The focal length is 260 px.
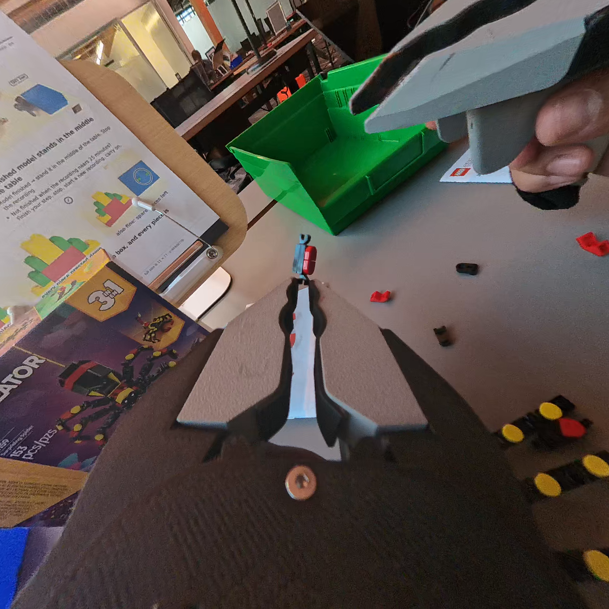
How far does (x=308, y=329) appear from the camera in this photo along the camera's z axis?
0.794ft

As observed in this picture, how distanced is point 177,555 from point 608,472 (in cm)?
16.7

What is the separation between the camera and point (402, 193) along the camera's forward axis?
0.308 meters

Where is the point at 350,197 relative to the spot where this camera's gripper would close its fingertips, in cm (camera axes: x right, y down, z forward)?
(5.1, -10.2, 12.5)

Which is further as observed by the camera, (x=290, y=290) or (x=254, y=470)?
(x=290, y=290)

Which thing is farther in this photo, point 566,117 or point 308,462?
point 566,117

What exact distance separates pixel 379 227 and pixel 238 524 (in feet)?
0.955

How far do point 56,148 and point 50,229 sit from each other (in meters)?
0.077

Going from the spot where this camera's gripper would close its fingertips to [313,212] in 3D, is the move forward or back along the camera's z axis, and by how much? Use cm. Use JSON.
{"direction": "forward", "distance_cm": 14.8}

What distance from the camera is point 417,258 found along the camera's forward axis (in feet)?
0.781

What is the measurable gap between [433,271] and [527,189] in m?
0.080

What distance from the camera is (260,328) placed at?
95mm

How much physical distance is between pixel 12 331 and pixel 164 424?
202mm

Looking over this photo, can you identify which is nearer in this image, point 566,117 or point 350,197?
point 566,117

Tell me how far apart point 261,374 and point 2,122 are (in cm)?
35.1

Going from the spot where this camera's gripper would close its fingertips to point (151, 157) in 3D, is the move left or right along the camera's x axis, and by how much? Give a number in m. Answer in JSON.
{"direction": "left", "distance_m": 0.162}

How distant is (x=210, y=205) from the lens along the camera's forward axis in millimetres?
294

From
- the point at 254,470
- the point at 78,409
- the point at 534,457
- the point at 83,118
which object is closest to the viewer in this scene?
the point at 254,470

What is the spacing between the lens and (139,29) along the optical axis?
4669 millimetres

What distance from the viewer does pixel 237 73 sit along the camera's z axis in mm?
3777

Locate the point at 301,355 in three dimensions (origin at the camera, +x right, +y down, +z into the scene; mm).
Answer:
(-3, 45, 226)

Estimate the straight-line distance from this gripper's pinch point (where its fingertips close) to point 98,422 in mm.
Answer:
206

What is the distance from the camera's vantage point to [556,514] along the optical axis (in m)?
0.114

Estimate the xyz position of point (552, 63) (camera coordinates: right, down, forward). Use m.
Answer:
(0.079, -0.077, 0.082)

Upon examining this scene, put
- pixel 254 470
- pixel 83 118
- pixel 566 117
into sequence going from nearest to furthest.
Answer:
pixel 254 470
pixel 566 117
pixel 83 118

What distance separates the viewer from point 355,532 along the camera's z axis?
0.143 feet

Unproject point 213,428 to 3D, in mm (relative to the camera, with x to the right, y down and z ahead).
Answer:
(-23, 31, 63)
